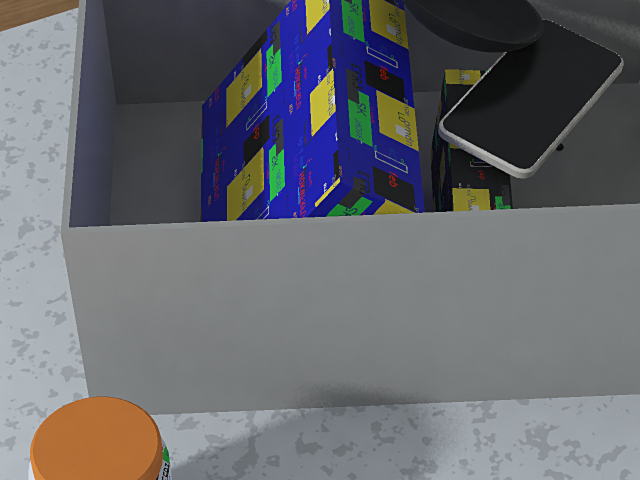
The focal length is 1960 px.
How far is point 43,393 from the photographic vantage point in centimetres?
127.2

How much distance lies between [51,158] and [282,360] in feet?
0.977

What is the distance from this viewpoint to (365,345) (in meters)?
1.215

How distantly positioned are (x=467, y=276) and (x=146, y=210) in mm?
300

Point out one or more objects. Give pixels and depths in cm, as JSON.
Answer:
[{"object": "box", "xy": [315, 119], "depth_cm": 122.5}, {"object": "phone", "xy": [531, 100], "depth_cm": 127.5}]

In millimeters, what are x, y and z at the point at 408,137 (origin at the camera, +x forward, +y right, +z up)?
(1235, 56, 65)

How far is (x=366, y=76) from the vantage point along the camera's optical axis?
1249mm

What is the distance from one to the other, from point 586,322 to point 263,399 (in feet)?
0.693

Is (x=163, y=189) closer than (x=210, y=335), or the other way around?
(x=210, y=335)

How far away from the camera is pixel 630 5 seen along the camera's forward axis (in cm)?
140.8

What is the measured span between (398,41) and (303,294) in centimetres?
21.3

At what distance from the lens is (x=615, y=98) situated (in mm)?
1451

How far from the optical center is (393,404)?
125.8cm

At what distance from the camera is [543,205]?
54.14 inches

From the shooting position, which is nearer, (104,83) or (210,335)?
(210,335)

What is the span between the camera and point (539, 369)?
1.238 m

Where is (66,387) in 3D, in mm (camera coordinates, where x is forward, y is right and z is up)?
(1275, -165, -96)
